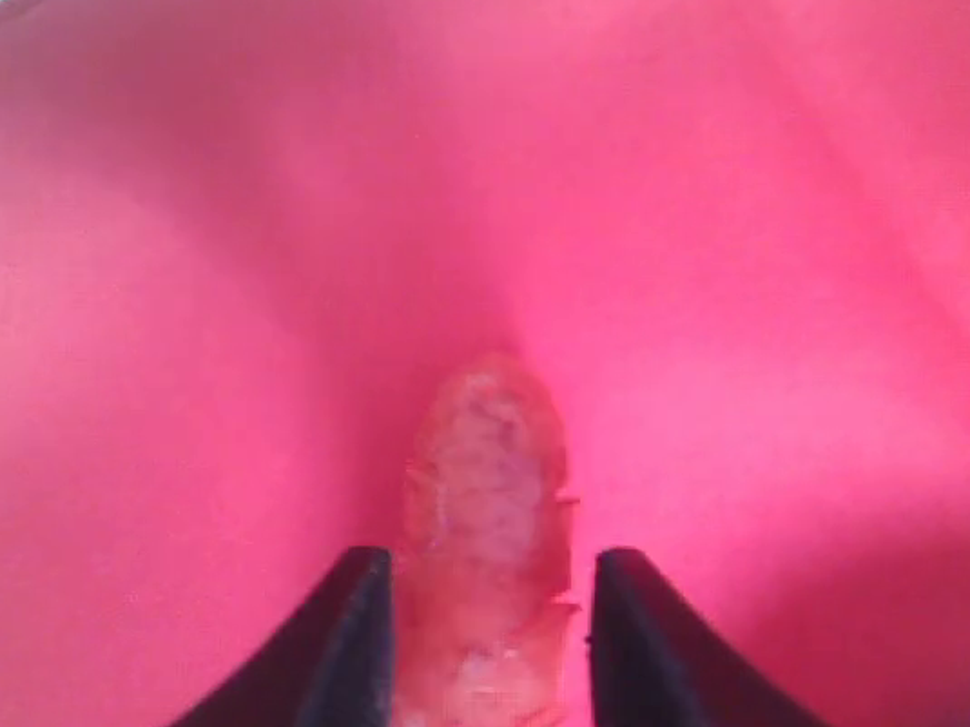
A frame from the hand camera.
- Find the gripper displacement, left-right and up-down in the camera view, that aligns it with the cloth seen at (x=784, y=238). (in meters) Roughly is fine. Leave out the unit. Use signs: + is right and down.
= (0.05, -0.04)
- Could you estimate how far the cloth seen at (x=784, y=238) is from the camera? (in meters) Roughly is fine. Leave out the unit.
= 0.15
